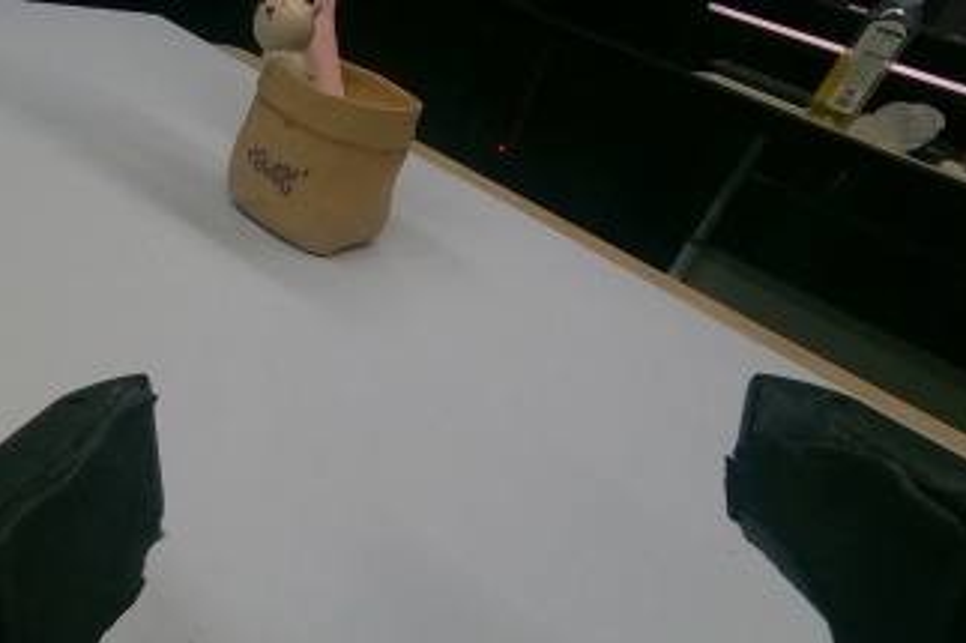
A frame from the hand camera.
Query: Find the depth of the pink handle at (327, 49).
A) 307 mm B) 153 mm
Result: A
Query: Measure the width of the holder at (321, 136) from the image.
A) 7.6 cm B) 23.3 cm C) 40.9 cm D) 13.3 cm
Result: A
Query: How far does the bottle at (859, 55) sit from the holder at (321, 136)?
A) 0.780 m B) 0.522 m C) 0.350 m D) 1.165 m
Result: D
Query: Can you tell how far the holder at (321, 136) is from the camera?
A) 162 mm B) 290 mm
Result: B
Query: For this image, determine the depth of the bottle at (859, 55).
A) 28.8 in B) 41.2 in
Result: B
